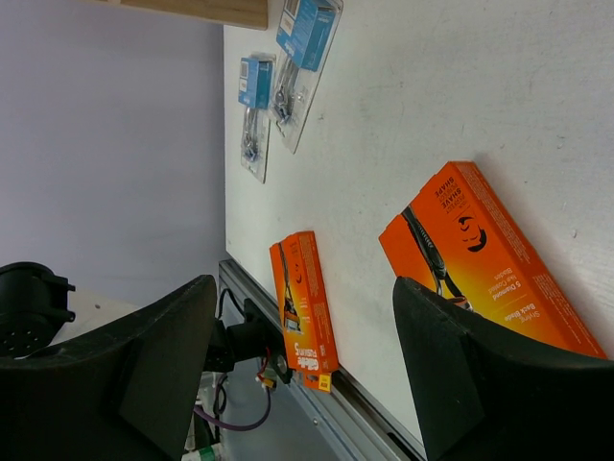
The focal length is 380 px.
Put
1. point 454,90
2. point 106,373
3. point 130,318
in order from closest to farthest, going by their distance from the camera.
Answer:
point 106,373 < point 130,318 < point 454,90

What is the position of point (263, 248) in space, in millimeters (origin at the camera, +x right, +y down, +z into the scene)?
(-72, 33, 655)

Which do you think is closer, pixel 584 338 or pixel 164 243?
pixel 584 338

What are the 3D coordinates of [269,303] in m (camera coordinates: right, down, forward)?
(-0.063, 0.128, 0.659)

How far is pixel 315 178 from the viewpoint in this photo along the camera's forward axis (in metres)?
0.475

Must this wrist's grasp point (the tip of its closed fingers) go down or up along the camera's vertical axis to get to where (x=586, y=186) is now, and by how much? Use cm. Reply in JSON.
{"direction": "up", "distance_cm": 4.2}

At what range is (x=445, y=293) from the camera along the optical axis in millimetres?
271

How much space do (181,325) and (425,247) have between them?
21.7 cm

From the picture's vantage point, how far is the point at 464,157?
27.7 centimetres

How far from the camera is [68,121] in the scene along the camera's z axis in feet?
2.278

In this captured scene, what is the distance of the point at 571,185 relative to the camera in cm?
21.5

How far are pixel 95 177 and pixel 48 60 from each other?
0.215 m

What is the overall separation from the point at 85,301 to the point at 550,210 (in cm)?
49.8

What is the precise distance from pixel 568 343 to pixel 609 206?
0.252ft

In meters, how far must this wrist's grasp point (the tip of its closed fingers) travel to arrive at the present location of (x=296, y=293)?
0.349

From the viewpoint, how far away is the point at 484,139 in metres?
0.261

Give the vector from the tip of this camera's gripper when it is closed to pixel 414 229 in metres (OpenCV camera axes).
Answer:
(0.088, -0.019, 0.143)

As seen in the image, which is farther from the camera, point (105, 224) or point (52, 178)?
point (105, 224)

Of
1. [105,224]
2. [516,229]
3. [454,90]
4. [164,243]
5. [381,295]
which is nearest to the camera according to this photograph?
[516,229]

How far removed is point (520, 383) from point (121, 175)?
82.0 cm

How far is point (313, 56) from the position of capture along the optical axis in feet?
1.418

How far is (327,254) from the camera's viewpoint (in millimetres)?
462

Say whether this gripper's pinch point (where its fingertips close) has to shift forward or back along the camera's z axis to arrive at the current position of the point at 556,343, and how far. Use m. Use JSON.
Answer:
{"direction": "forward", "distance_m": 0.056}

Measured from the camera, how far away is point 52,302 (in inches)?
17.17

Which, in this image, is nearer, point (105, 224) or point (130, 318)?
point (130, 318)

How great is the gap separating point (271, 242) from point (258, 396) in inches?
13.22

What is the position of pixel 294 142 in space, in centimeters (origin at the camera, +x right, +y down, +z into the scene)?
(-1.5, -11.7, 51.3)
